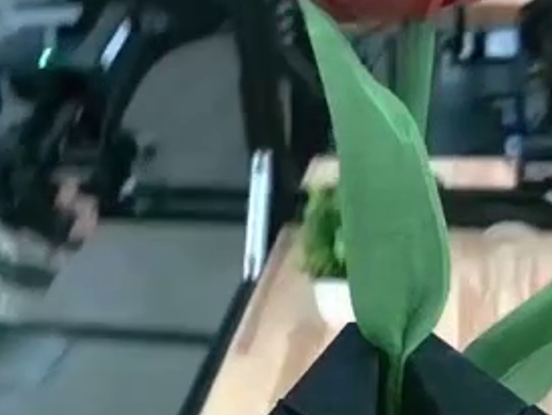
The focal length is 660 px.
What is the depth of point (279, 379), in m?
0.635
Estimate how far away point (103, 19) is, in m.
0.906
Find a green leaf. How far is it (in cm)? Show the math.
Location: (391, 212)
Edges: (341, 225), (440, 207)
Apparent size = sqrt((440 - 341)^2 + (225 - 207)^2) = 101 px
True size ≈ 1.5 cm
Depth = focal length * true size / apparent size = 660 * 1.5 / 101 = 9.8 cm
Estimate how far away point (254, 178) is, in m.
0.804
